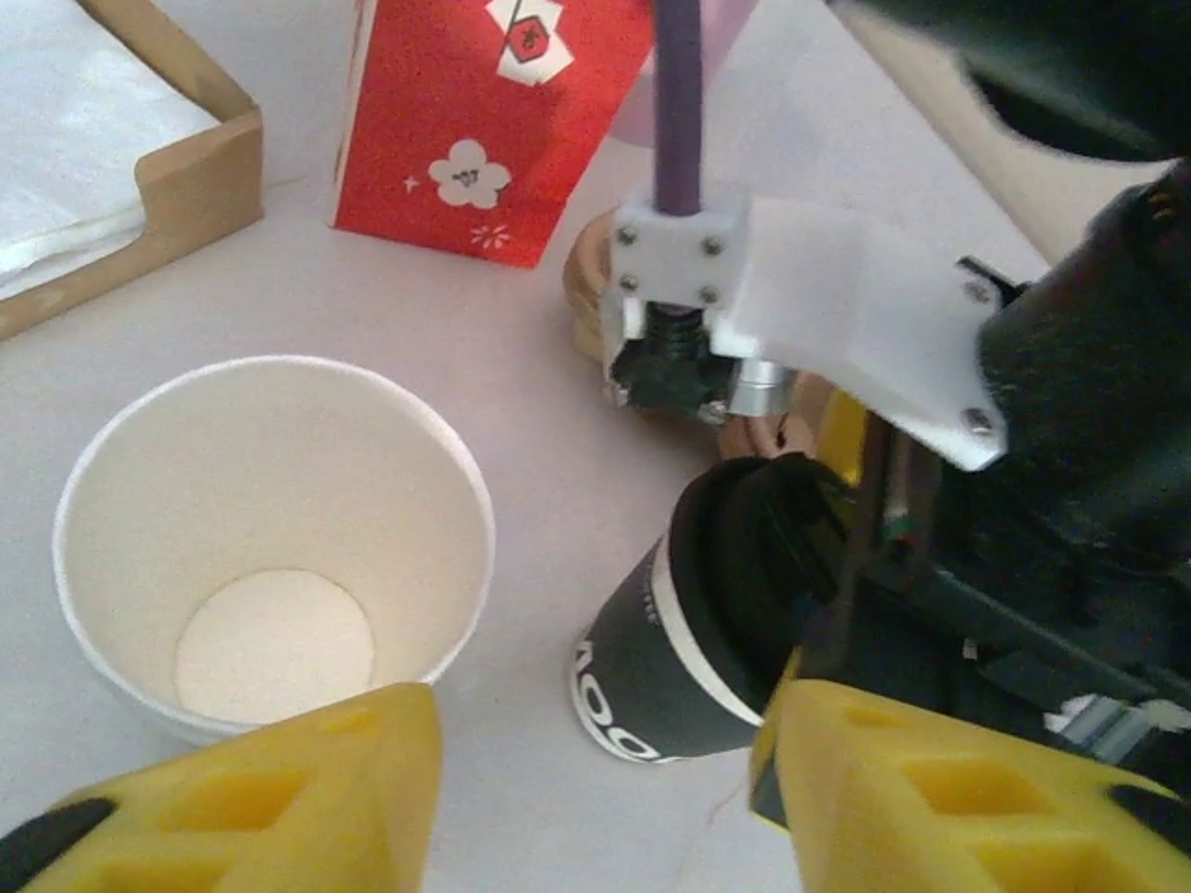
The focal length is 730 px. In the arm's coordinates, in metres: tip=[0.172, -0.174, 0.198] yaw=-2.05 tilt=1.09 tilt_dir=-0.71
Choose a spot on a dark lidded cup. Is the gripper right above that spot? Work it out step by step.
Dark lidded cup: pixel (680, 642)
Spot straight below the gripper: (374, 849)
Gap right in the picture ≈ 0.057 m
Gap up in the picture ≈ 0.043 m
Picture right, in the arm's axes = (cos(yaw), sin(yaw)) = (cos(-2.05), sin(-2.05)) = (-0.461, -0.887)
Picture up, in the arm's axes = (-sin(yaw), cos(yaw)) = (0.887, -0.461)
Move = gap right * picture right + gap up * picture up = 0.057 * (-0.461, -0.887) + 0.043 * (0.887, -0.461) = (0.012, -0.070) m
New position = tip + move = (0.172, -0.174) + (0.012, -0.070) = (0.184, -0.244) m
Length of the move = sqrt(0.012^2 + (-0.070)^2) = 0.071 m
Lined up (within 0.02 m)? 0.071 >= 0.02, so no
